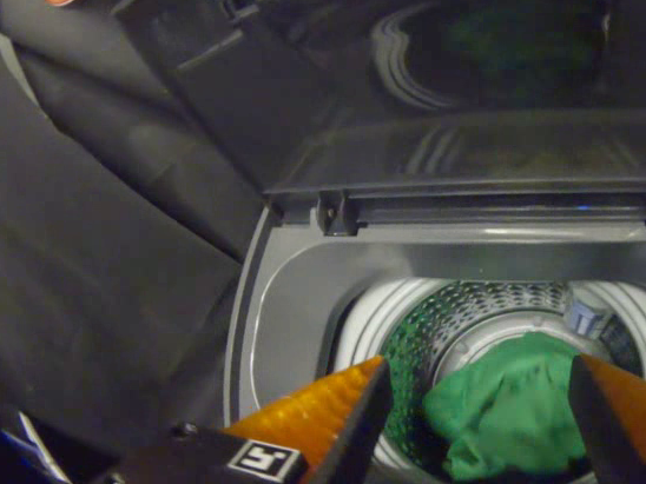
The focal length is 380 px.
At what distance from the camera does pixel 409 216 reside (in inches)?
9.24

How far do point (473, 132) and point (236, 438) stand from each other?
0.589 ft

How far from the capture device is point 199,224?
1.019m

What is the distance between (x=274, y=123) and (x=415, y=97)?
95 millimetres

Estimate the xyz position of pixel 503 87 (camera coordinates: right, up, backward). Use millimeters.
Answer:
(74, 79, -139)

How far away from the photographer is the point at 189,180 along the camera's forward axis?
34.92 inches

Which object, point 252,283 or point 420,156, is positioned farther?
point 252,283

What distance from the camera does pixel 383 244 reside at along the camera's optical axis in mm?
243

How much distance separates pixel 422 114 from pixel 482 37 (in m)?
0.058

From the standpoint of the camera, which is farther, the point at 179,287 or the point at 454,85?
the point at 179,287

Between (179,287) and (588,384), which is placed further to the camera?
(179,287)

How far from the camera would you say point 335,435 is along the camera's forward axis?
0.103m

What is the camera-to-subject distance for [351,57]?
0.530ft

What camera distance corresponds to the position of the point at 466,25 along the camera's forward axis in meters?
0.121

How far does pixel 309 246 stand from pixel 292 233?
2.1cm

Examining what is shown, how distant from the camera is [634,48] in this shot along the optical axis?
9.0 centimetres

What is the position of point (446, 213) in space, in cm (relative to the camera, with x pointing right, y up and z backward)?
(7.4, 2.0, -21.9)
